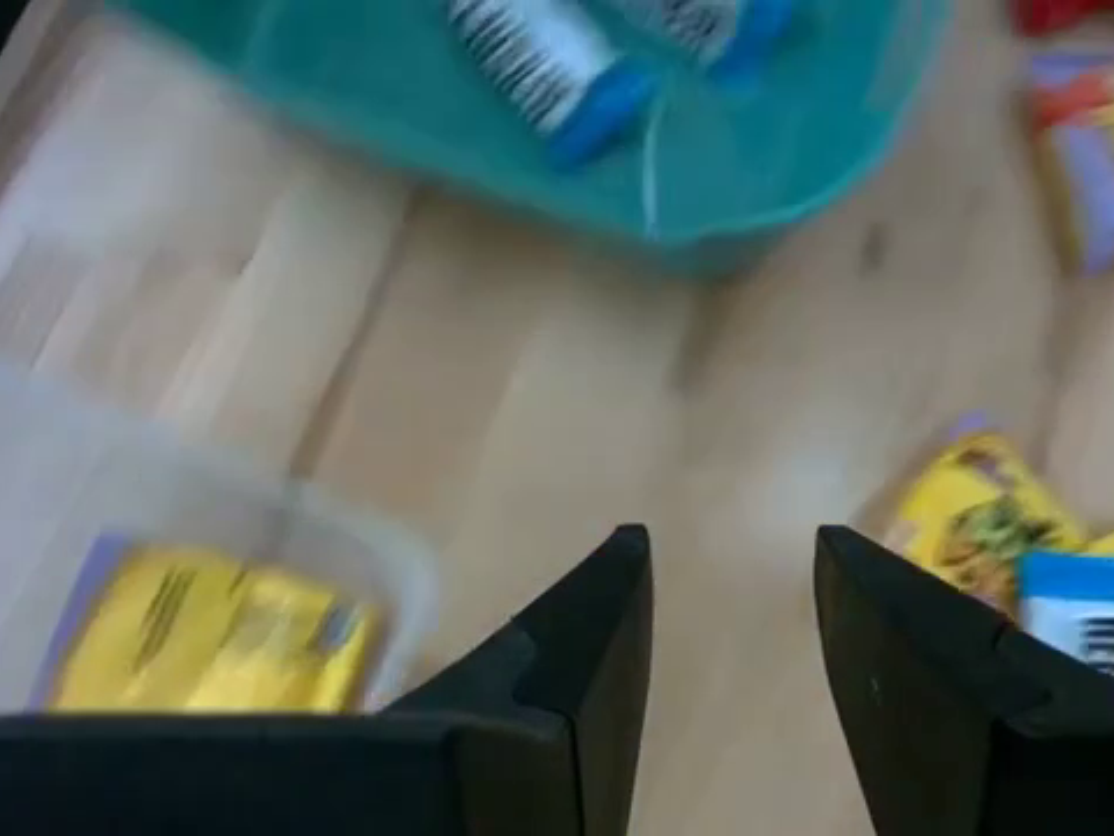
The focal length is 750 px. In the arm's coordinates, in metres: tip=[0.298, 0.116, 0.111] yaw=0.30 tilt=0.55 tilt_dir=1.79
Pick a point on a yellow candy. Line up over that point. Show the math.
Yellow candy: at (212, 632)
Spot straight below the gripper: (684, 566)
Gap right in the image ≈ -0.126 m
Gap up in the image ≈ -0.018 m
Image right, in the arm's axes = (cos(yaw), sin(yaw)) = (cos(0.30), sin(0.30)) = (0.955, 0.296)
Image up, in the arm's axes = (-sin(yaw), cos(yaw)) = (-0.296, 0.955)
Move = gap right · image right + gap up · image up = -0.126 · (0.955, 0.296) + (-0.018) · (-0.296, 0.955) = (-0.115, -0.054) m
Goal = tip + move = (0.298, 0.116) + (-0.115, -0.054) = (0.183, 0.062) m
Distance to move = √((-0.115)² + (-0.054)²) = 0.127 m
Lined up to begin with (within 0.02 m)? 0.127 ≥ 0.02, so no
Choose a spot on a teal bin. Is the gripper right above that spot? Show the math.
Teal bin: at (685, 140)
Spot straight below the gripper: (684, 566)
Gap right in the image ≈ 0.001 m
Gap up in the image ≈ 0.132 m
Image right, in the arm's axes = (cos(yaw), sin(yaw)) = (cos(0.30), sin(0.30)) = (0.955, 0.296)
Image up, in the arm's axes = (-sin(yaw), cos(yaw)) = (-0.296, 0.955)
Move = gap right · image right + gap up · image up = 0.001 · (0.955, 0.296) + 0.132 · (-0.296, 0.955) = (-0.038, 0.126) m
Goal = tip + move = (0.298, 0.116) + (-0.038, 0.126) = (0.260, 0.242) m
Distance to move = √((-0.038)² + 0.126²) = 0.132 m
Lined up (within 0.02 m)? 0.132 ≥ 0.02, so no
